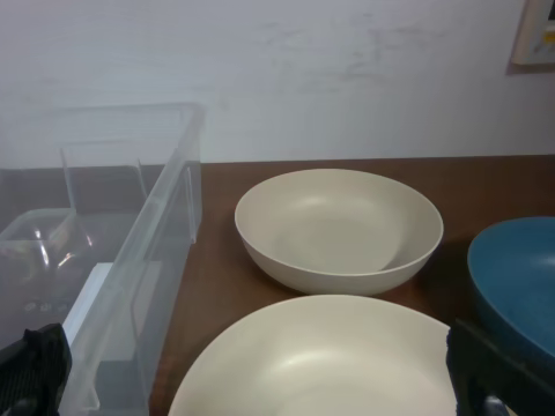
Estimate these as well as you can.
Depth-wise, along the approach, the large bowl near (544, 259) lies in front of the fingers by 22.8 centimeters.
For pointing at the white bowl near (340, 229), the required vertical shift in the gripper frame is down.
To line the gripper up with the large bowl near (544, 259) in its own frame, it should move 27.7 centimeters right and 12.0 centimeters down.
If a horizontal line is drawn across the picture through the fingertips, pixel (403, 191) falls above it.
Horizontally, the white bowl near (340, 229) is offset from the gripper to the right.
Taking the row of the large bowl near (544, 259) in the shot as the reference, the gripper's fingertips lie below it.
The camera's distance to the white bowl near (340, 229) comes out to 43.4 centimeters.
